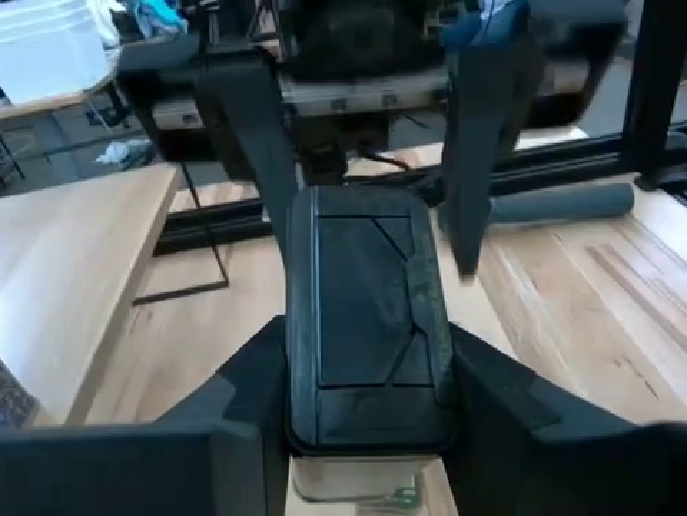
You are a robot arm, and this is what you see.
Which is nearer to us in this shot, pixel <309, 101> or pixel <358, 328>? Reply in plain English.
I'd say pixel <358, 328>.

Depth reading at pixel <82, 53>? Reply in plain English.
Looks like 1.947 meters.

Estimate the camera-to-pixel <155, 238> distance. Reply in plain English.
Maybe 0.331 meters.

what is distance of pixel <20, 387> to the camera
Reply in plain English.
0.194 meters or so.

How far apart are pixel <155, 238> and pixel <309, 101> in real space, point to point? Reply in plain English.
Roughly 0.202 meters in a straight line.

